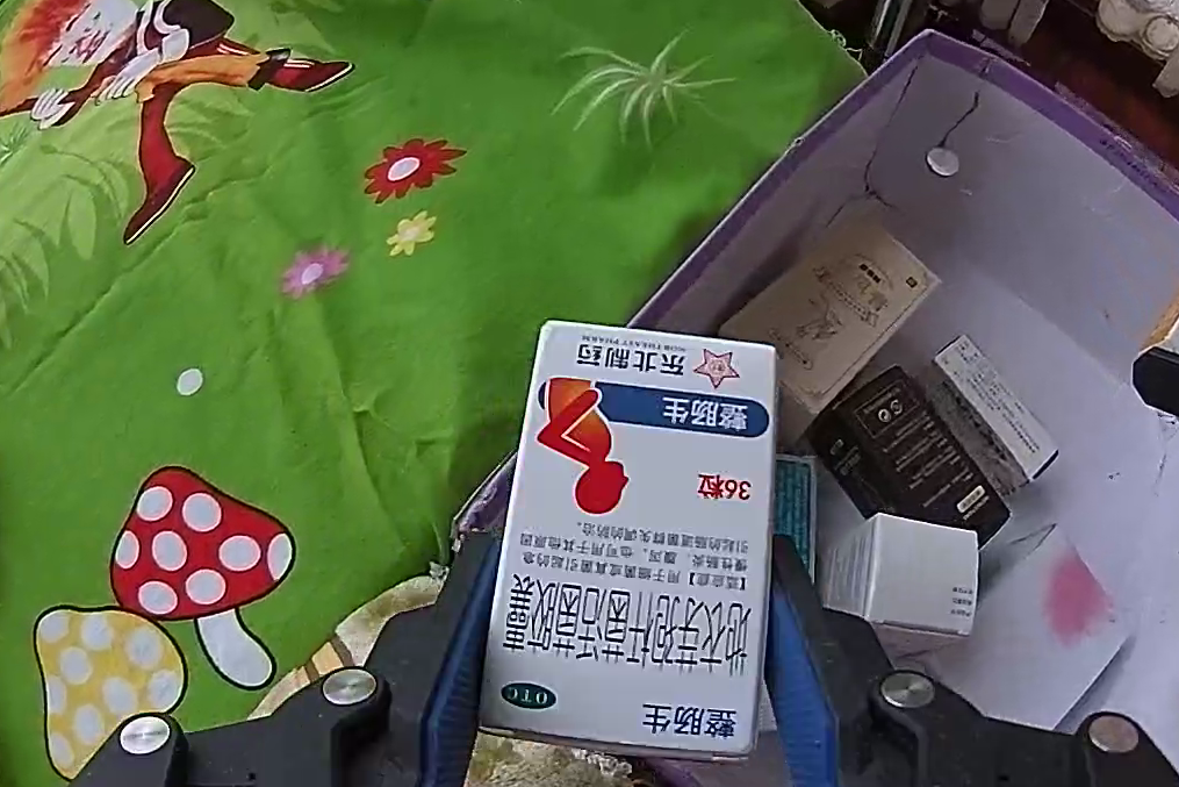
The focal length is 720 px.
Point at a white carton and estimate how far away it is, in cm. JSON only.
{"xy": [626, 632], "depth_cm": 9.7}
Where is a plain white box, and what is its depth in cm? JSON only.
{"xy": [904, 574], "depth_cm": 21.8}
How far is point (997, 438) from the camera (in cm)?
28.4
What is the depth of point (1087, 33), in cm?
122.0
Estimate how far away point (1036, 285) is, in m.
0.346
